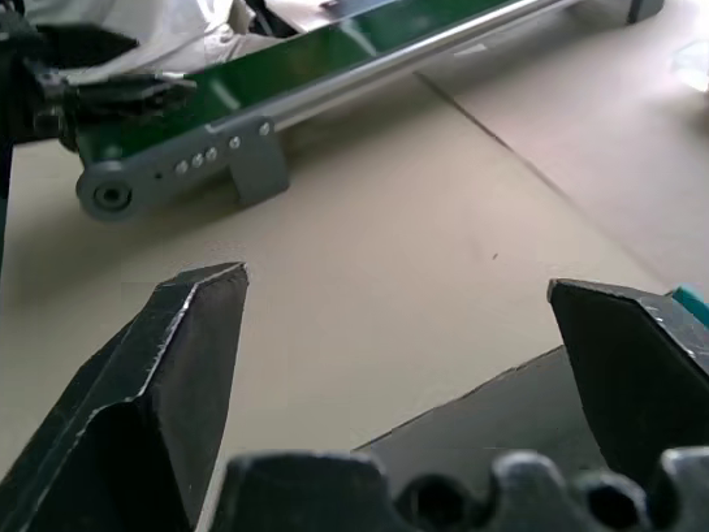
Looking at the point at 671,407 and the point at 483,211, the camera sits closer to the point at 671,407.
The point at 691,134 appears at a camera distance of 37.4 cm.
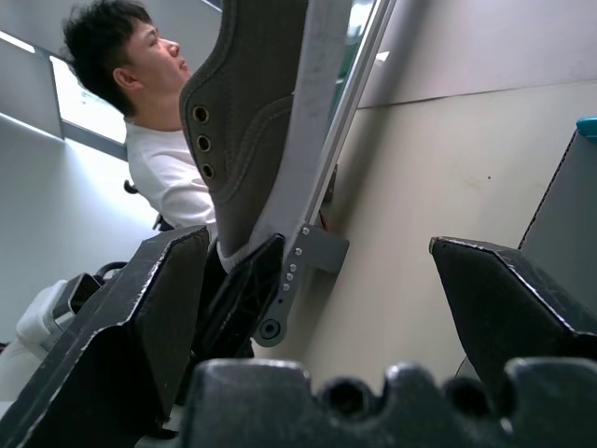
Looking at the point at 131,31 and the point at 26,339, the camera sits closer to the point at 26,339.
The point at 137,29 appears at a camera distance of 84.5 cm.
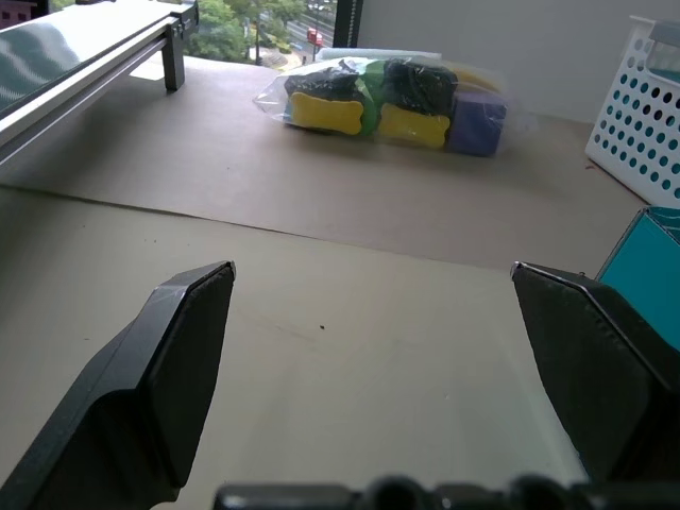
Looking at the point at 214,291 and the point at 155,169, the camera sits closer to the point at 214,291.
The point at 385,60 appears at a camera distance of 37.4 cm.
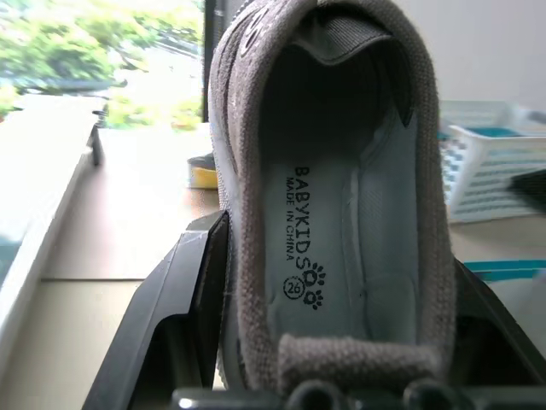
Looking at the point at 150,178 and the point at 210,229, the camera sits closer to the point at 210,229.
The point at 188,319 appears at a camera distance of 6.1 cm.
